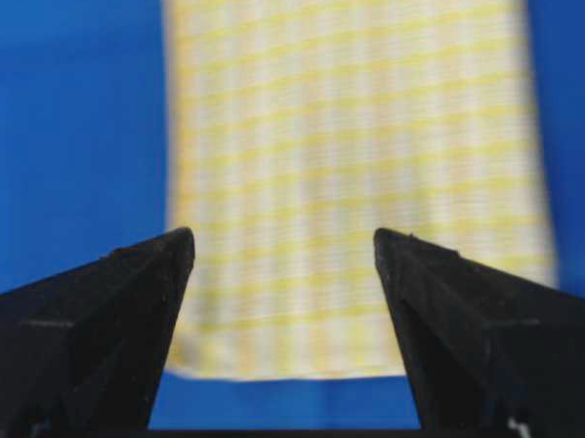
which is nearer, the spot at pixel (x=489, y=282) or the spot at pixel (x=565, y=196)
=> spot at pixel (x=489, y=282)
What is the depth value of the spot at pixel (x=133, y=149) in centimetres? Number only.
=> 26.2
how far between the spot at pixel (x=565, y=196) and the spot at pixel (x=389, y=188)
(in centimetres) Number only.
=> 6.2
